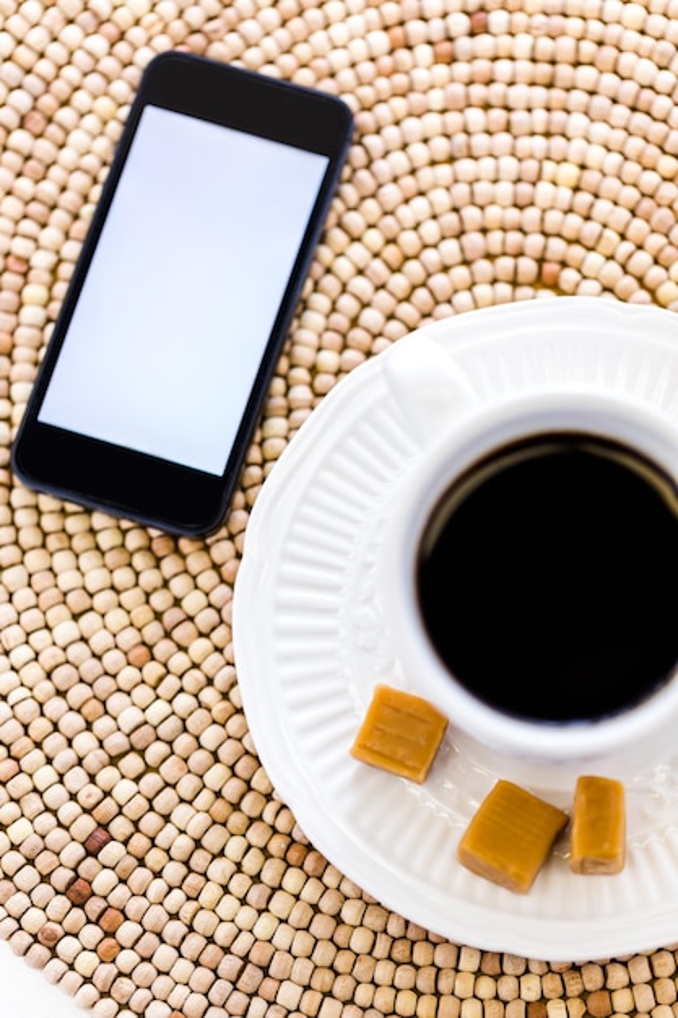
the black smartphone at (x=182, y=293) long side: 5 inches.
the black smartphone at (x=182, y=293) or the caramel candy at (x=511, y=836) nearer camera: The caramel candy.
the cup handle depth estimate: 17 inches.
